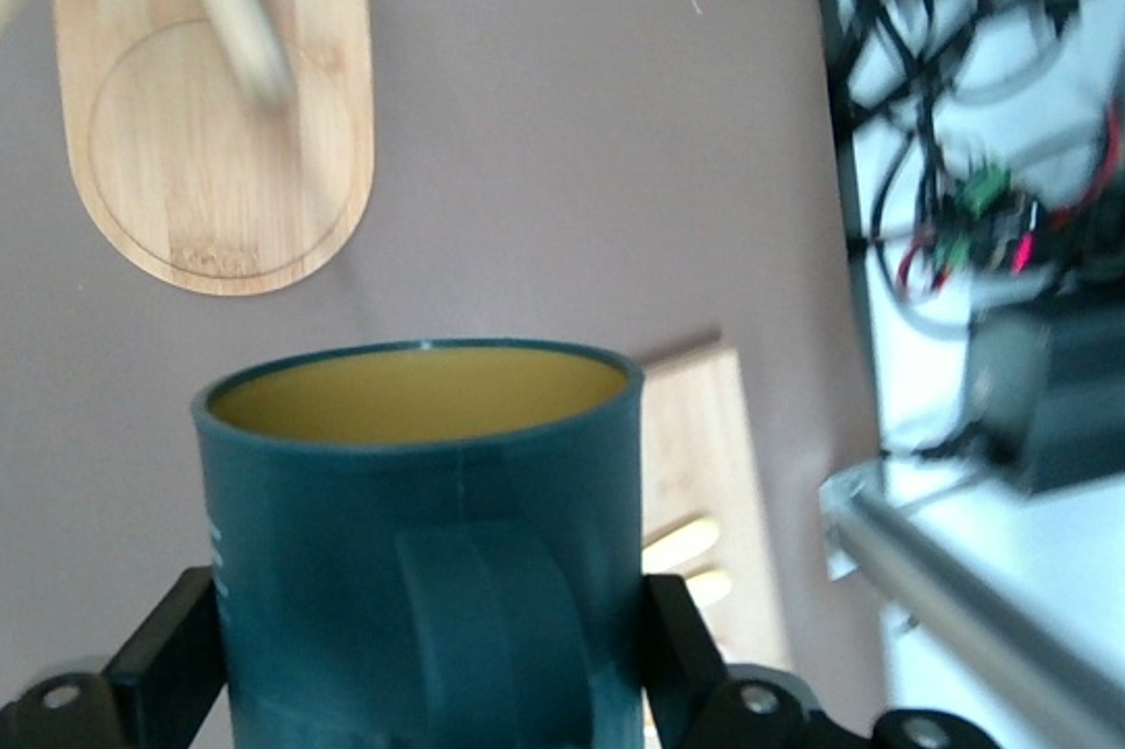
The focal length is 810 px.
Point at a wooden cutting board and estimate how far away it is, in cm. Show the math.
Pixel: (225, 194)
Opposite edges: (59, 67), (369, 50)
Size in pixels = sqrt((369 - 59)^2 + (67 - 50)^2) = 310 px
True size: about 13.5 cm
Depth = focal length * true size / size in pixels = 810 * 13.5 / 310 = 35.3 cm
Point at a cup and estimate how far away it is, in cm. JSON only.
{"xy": [425, 502], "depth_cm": 10.9}
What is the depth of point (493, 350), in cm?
16.9
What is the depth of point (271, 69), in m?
0.143
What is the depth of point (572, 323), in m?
0.451
